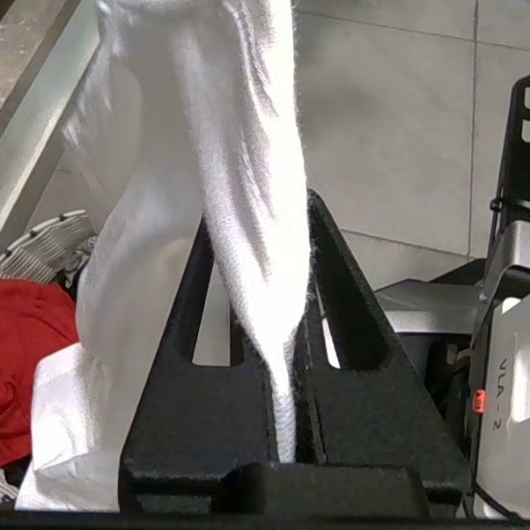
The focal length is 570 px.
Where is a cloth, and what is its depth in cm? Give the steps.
Location: (6, 315)
Endpoints: (7, 279), (18, 459)
Size in pixels = sqrt((18 - 7)^2 + (459 - 279)^2) = 180 px
Actual size: about 20.1 cm
Depth = focal length * actual size / size in pixels = 570 * 20.1 / 180 = 63.6 cm
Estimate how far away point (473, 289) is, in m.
0.805
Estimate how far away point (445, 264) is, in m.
1.086
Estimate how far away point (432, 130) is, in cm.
124.9
